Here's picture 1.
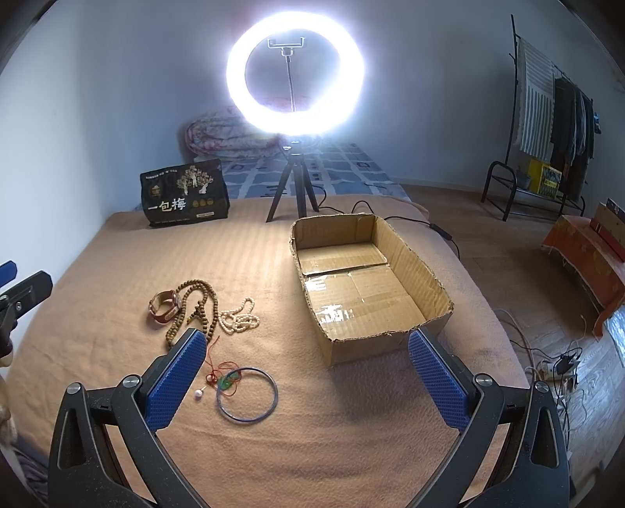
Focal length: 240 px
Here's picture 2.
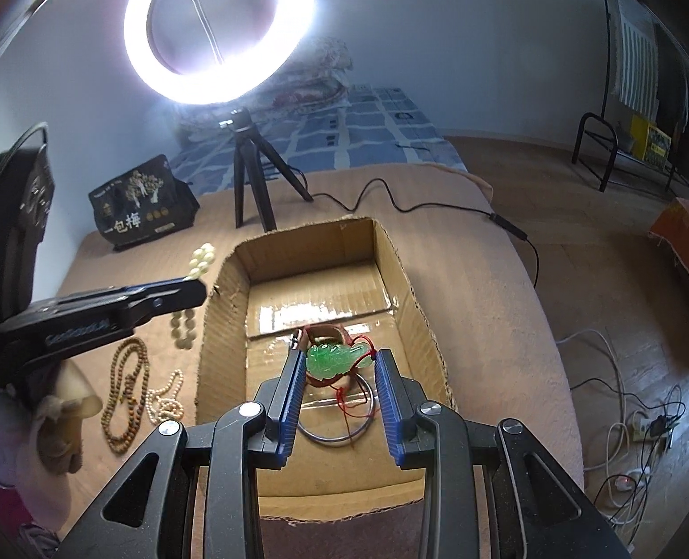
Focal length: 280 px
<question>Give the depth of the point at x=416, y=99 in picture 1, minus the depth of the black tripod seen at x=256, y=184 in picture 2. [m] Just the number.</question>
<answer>1.020</answer>
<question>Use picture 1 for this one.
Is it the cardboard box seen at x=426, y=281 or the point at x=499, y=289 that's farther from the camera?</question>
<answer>point at x=499, y=289</answer>
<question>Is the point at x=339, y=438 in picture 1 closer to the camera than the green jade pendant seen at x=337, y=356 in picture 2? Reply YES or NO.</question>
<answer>NO.</answer>
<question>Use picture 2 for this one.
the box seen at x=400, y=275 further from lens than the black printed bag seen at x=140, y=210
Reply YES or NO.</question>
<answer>NO.</answer>
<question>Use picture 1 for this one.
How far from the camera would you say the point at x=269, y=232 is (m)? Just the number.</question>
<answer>0.526</answer>
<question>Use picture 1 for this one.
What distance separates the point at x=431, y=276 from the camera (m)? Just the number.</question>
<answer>0.305</answer>
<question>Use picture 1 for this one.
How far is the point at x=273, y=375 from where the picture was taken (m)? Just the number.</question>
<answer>0.259</answer>
